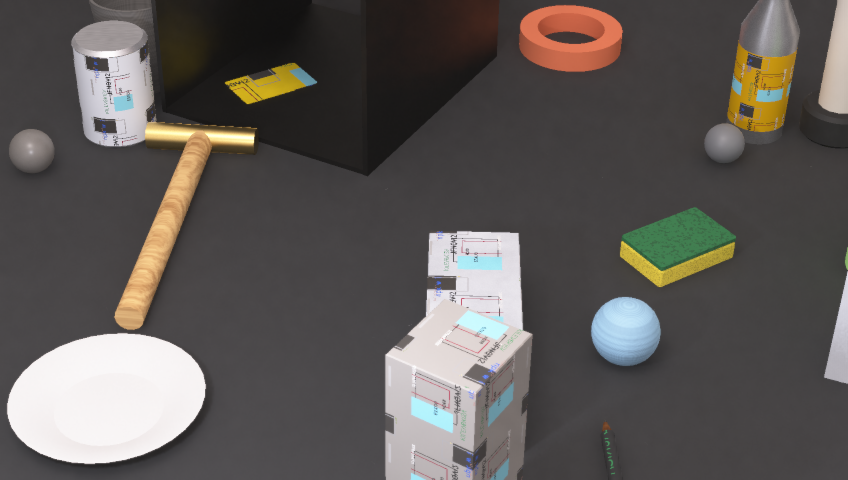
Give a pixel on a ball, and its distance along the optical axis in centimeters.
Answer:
(31, 151), 142.5 centimeters

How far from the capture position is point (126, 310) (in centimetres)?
124.3

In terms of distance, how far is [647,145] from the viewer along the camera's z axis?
1511 millimetres

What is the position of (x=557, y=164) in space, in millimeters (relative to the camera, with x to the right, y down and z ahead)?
(134, -76, 1479)

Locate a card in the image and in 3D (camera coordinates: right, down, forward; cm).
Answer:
(270, 83), at (-16.6, -16.9, 159.3)

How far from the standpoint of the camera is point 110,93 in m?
1.452

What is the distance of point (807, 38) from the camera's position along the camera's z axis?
1.708 meters

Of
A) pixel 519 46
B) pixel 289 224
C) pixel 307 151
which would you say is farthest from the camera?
pixel 519 46

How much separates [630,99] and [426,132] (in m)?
0.232

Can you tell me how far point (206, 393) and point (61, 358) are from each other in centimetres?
12.3

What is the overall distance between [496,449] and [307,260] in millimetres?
439

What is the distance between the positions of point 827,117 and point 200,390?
71.4cm

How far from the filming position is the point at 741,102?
4.916 feet

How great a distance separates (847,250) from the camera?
1.335 m

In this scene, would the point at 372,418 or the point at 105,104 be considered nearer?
the point at 372,418

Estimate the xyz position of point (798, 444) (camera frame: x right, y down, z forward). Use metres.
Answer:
(0.293, 0.160, 1.152)

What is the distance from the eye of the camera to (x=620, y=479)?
110.3 cm

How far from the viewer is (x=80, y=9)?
5.720 ft

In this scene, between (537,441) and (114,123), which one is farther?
(114,123)
